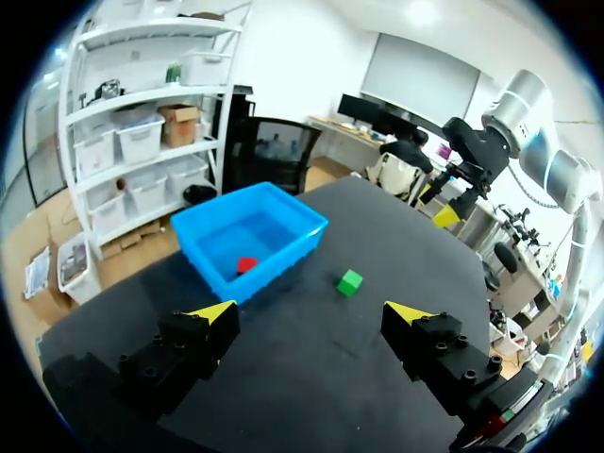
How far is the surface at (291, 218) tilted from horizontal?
89°.
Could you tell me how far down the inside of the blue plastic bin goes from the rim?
69 millimeters.
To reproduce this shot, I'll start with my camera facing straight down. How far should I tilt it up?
53°.
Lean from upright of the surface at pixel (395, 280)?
90°.
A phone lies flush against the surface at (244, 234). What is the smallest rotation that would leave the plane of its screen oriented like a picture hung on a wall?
89°.
